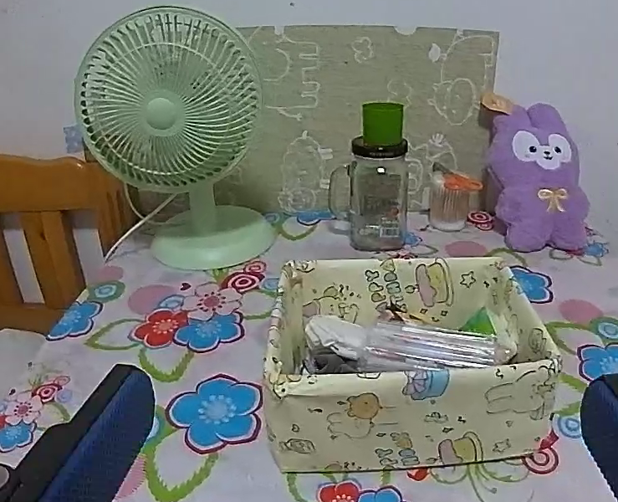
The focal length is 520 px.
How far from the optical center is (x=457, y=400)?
31.2cm

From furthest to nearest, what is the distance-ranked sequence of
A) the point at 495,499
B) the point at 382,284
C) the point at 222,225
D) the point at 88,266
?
the point at 88,266
the point at 222,225
the point at 382,284
the point at 495,499

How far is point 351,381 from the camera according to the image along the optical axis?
306 mm

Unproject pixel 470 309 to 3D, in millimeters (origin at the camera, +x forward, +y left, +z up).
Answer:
(449, -145, -54)

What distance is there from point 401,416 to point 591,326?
0.295 metres

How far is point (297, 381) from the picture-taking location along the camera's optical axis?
12.09 inches

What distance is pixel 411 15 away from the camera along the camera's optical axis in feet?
2.199

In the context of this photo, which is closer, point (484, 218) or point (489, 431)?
point (489, 431)

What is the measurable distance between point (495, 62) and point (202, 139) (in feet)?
1.466

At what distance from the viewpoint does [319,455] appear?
33.9cm

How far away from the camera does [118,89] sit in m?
0.509

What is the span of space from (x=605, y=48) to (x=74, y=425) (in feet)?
2.755

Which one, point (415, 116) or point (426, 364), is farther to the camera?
point (415, 116)

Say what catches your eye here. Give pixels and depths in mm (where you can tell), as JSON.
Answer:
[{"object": "small orange-topped jar", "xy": [450, 203], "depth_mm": 707}, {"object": "green lid", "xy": [382, 123], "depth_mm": 612}, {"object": "pale yellow fabric box", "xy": [412, 364]}, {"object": "purple plush rabbit", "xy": [538, 180], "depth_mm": 638}, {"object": "green desk fan", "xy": [176, 140], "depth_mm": 535}]

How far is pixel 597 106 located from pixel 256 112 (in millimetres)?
543

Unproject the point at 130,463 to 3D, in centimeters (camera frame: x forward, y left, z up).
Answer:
(9.9, 3.9, -4.5)

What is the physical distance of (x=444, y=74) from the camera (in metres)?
0.705

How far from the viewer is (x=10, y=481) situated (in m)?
0.070
